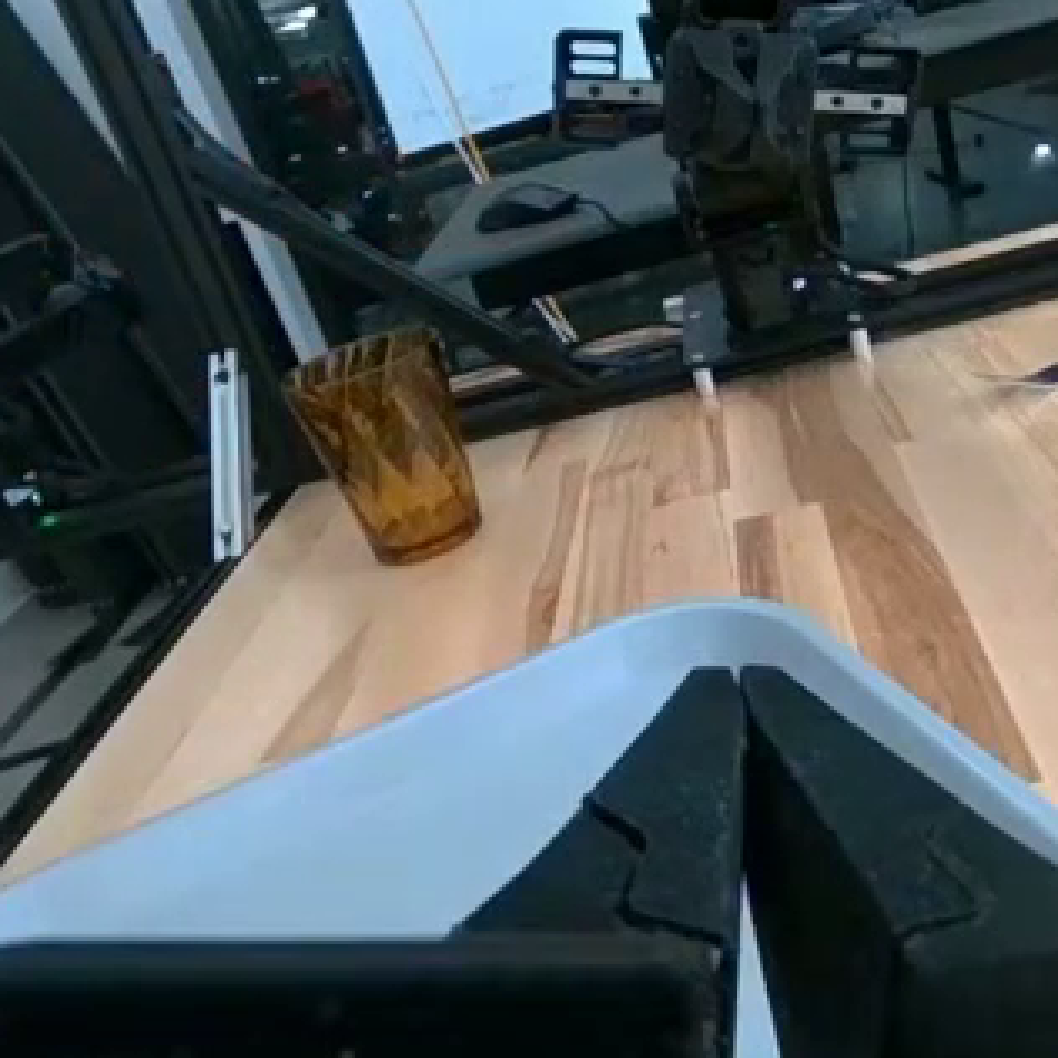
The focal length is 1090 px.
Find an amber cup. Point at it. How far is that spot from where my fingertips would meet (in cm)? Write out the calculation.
Where the fingertips would meet: at (743, 712), depth ≈ 10.9 cm
Amber cup: at (366, 390), depth ≈ 58.4 cm
Forward = object depth - fingertip depth = 58.4 - 10.9 = 47.5 cm
Right of the fingertips ≈ -15.6 cm
Down from the fingertips ≈ -9.2 cm
Straight-line distance = sqrt(forward^2 + right^2 + down^2) = sqrt(47.5^2 + (-15.6)^2 + (-9.2)^2) = 50.8 cm
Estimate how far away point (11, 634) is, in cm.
312.8
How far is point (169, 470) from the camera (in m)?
0.857
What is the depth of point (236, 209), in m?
0.712
